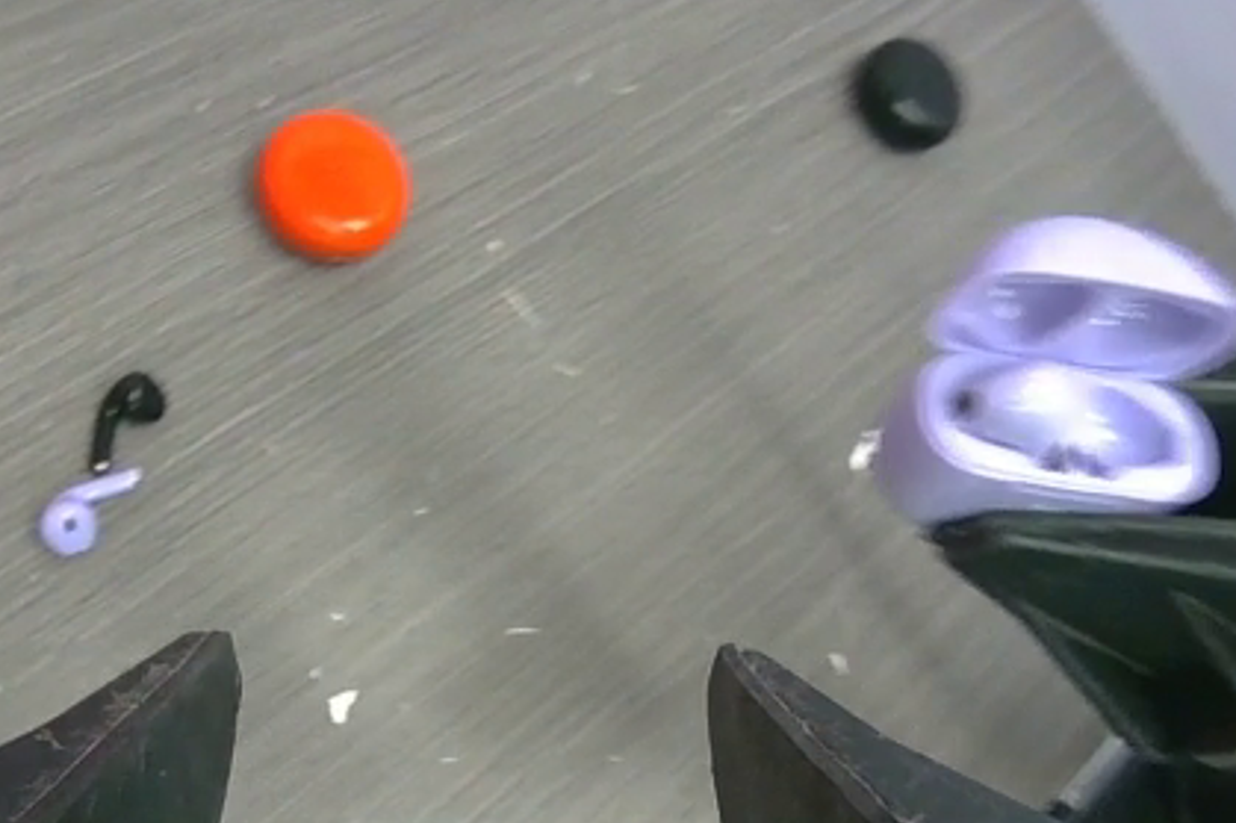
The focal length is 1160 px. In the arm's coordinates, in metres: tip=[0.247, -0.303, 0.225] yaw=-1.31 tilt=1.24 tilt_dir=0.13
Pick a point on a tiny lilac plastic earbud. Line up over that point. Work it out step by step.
Tiny lilac plastic earbud: pixel (66, 526)
Where the gripper would land: (217, 807)
Error right in the picture ≈ -0.050 m
Error up in the picture ≈ 0.074 m
Picture right, in the arm's axes = (cos(yaw), sin(yaw)) = (cos(-1.31), sin(-1.31)) = (0.258, -0.966)
Picture up, in the arm's axes = (-sin(yaw), cos(yaw)) = (0.966, 0.258)
Move = error right × picture right + error up × picture up = -0.050 × (0.258, -0.966) + 0.074 × (0.966, 0.258) = (0.059, 0.067) m
Target = tip + move = (0.247, -0.303) + (0.059, 0.067) = (0.306, -0.236) m
Length of the move = √(0.059² + 0.067²) = 0.089 m
Already lined up (within 0.02 m)? 0.089 ≥ 0.02, so no
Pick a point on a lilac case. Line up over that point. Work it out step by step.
Lilac case: pixel (1051, 411)
Where the gripper would land: (217, 807)
Error right in the picture ≈ 0.080 m
Error up in the picture ≈ 0.039 m
Picture right, in the arm's axes = (cos(yaw), sin(yaw)) = (cos(-1.31), sin(-1.31)) = (0.258, -0.966)
Picture up, in the arm's axes = (-sin(yaw), cos(yaw)) = (0.966, 0.258)
Move = error right × picture right + error up × picture up = 0.080 × (0.258, -0.966) + 0.039 × (0.966, 0.258) = (0.058, -0.067) m
Target = tip + move = (0.247, -0.303) + (0.058, -0.067) = (0.305, -0.370) m
Length of the move = √(0.058² + (-0.067)²) = 0.089 m
Already lined up (within 0.02 m)? 0.089 ≥ 0.02, so no
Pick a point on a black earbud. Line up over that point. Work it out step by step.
Black earbud: pixel (134, 402)
Where the gripper would land: (217, 807)
Error right in the picture ≈ -0.035 m
Error up in the picture ≈ 0.114 m
Picture right, in the arm's axes = (cos(yaw), sin(yaw)) = (cos(-1.31), sin(-1.31)) = (0.258, -0.966)
Picture up, in the arm's axes = (-sin(yaw), cos(yaw)) = (0.966, 0.258)
Move = error right × picture right + error up × picture up = -0.035 × (0.258, -0.966) + 0.114 × (0.966, 0.258) = (0.101, 0.063) m
Target = tip + move = (0.247, -0.303) + (0.101, 0.063) = (0.348, -0.240) m
Length of the move = √(0.101² + 0.063²) = 0.119 m
Already lined up (within 0.02 m)? 0.119 ≥ 0.02, so no
